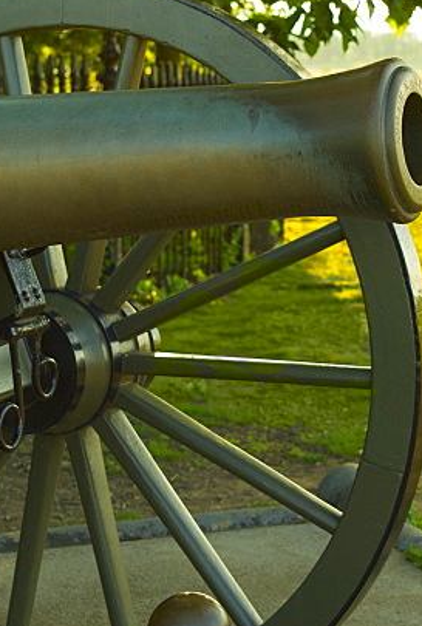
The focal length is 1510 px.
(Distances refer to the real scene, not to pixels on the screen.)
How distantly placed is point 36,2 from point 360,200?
5.19 ft

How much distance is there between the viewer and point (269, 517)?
202 inches

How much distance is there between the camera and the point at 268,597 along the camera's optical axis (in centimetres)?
437

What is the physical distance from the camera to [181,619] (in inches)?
110

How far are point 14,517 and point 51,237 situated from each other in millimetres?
3421

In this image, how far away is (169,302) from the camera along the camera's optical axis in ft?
11.4

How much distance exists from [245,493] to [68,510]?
2.36 feet

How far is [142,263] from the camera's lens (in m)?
3.60

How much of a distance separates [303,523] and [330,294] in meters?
6.50

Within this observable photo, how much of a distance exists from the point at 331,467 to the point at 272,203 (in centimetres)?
434

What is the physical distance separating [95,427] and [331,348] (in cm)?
560

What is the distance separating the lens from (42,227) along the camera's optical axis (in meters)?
2.37

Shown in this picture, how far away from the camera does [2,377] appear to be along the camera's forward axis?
312cm

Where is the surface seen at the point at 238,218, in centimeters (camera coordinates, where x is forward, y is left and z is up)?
(221, -4, 14)

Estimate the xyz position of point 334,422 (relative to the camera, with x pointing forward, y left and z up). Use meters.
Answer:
(7.30, -0.59, -0.52)

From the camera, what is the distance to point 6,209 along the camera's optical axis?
2.36m

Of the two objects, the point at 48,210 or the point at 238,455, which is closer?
the point at 48,210

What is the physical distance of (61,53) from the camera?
8.91 meters

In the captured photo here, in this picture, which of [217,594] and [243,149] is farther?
[217,594]

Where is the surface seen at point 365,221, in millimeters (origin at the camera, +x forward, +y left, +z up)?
(3135, -320, 189)

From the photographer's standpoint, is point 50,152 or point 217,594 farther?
point 217,594
